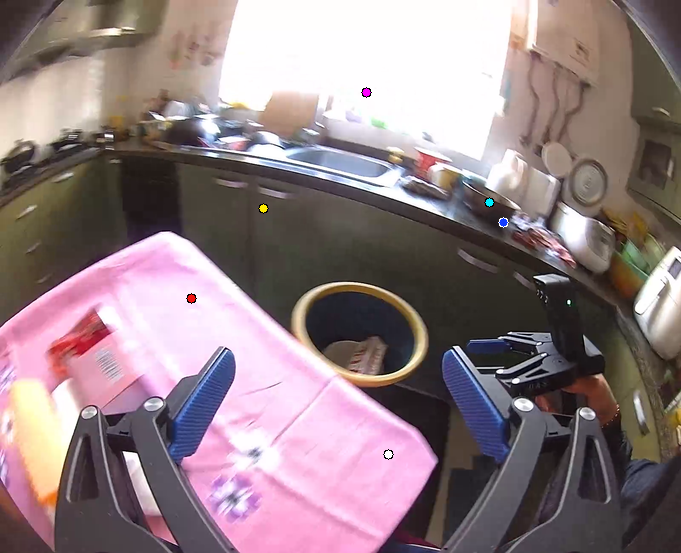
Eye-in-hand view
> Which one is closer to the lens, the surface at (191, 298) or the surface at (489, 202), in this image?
the surface at (191, 298)
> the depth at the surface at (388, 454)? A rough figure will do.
22 cm
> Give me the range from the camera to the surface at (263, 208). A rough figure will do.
77 cm
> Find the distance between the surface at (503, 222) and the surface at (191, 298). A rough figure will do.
79 cm
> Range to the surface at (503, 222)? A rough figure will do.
65 cm
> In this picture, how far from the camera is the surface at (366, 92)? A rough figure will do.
96 cm
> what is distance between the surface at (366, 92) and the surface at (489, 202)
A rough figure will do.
77 cm
